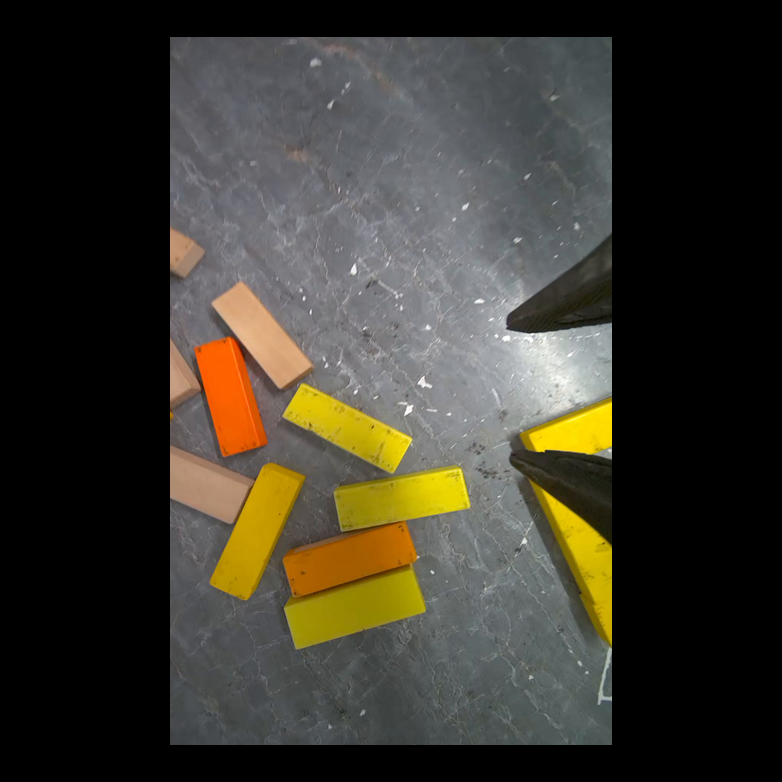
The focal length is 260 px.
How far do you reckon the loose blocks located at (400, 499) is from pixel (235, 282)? Roughly 8.5 inches.
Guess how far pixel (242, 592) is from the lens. Roughly 7.1 inches.
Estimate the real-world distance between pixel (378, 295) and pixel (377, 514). Roughly 6.7 inches.
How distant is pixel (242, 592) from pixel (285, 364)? Roughly 6.5 inches.
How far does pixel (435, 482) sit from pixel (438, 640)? Roughly 4.6 inches.
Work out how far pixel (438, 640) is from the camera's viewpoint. Roughly 7.6 inches.
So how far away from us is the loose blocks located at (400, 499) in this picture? Roughly 7.4 inches.
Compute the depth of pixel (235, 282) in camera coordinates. Roughly 8.5 inches.
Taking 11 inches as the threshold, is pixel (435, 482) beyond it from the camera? No.
